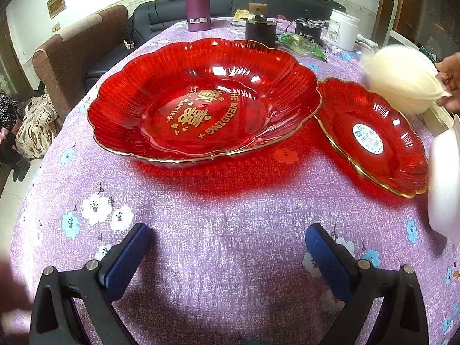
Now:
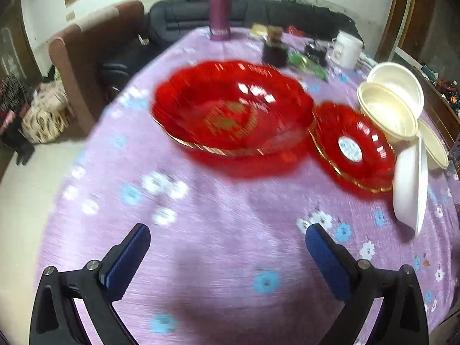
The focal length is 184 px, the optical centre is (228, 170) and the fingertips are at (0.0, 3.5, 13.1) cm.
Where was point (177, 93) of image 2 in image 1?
[131, 86]
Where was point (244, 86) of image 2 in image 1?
[221, 68]
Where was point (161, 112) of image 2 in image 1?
[104, 112]
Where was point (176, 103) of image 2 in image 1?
[130, 98]
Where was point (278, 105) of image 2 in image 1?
[266, 86]
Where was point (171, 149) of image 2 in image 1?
[116, 160]
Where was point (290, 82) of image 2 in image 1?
[282, 55]
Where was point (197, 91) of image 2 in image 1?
[159, 80]
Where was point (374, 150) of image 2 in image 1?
[397, 138]
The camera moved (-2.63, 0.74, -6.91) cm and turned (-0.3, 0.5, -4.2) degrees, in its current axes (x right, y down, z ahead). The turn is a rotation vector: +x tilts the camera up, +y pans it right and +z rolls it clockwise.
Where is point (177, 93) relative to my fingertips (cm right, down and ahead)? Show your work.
Same point in image 1: (131, 86)
Lens distortion: too large to triangulate
Depth ≈ 23.4 cm
Right of the camera ≈ -7.1 cm
Down from the camera ≈ -10.7 cm
Offset = (right, down, depth) - fingertips = (-7.1, -10.7, 23.4) - (0.0, 3.5, 13.1) = (-7.1, -14.2, 10.3) cm
Is that point where the fingertips would close? no
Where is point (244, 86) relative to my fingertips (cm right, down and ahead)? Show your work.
Same point in image 1: (221, 68)
Lens distortion: too large to triangulate
Depth ≈ 25.6 cm
Right of the camera ≈ 2.4 cm
Down from the camera ≈ -12.7 cm
Offset = (right, down, depth) - fingertips = (2.4, -12.7, 25.6) - (0.0, 3.5, 13.1) = (2.4, -16.2, 12.5) cm
Is that point where the fingertips would close? no
